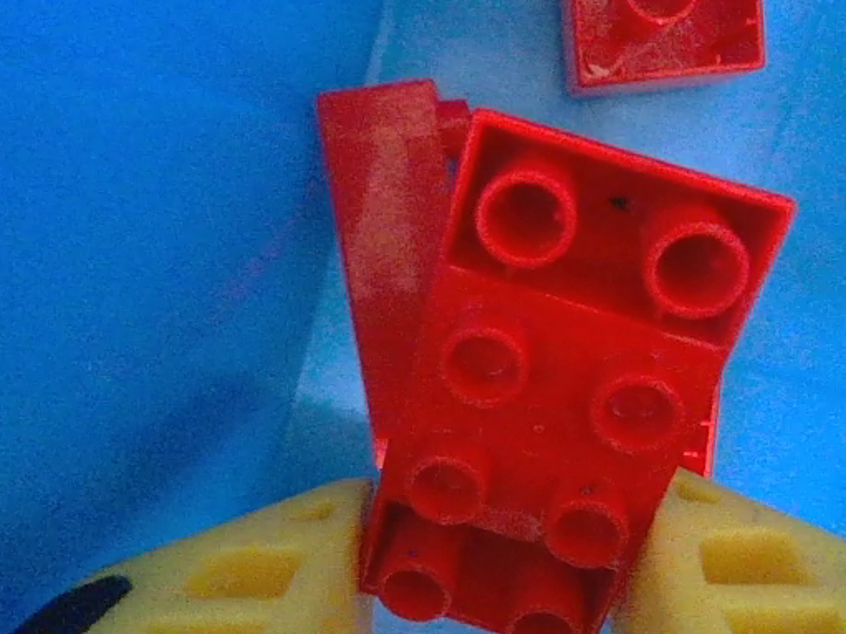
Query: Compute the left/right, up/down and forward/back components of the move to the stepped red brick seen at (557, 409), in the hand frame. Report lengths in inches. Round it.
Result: 0 inches to the right, 1 inch up and 1 inch back
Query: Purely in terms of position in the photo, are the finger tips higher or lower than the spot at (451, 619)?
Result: higher
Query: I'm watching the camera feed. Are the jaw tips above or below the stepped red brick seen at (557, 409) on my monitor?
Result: below
